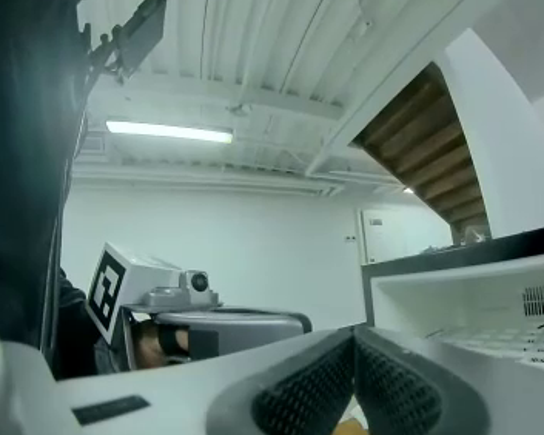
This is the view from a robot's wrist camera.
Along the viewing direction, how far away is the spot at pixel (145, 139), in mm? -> About 2836 mm
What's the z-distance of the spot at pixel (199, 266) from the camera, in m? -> About 3.177 m
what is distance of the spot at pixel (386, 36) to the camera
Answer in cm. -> About 140.3 cm
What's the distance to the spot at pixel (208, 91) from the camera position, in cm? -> About 202.7 cm
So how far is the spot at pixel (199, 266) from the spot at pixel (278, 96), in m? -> About 2.271 m
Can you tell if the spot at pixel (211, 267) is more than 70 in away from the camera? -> Yes
